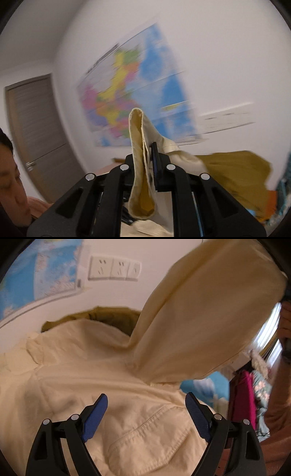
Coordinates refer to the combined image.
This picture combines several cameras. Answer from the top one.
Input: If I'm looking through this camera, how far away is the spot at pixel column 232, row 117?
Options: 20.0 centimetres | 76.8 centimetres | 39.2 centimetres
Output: 39.2 centimetres
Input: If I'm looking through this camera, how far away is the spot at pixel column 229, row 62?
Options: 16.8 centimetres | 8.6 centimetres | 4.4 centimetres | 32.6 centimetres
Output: 32.6 centimetres
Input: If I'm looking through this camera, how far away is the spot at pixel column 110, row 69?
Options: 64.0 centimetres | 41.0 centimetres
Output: 64.0 centimetres
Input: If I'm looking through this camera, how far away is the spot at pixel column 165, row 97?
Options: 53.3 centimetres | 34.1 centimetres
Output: 53.3 centimetres
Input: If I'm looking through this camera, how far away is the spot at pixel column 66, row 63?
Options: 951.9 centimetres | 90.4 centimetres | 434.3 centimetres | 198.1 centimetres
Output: 90.4 centimetres
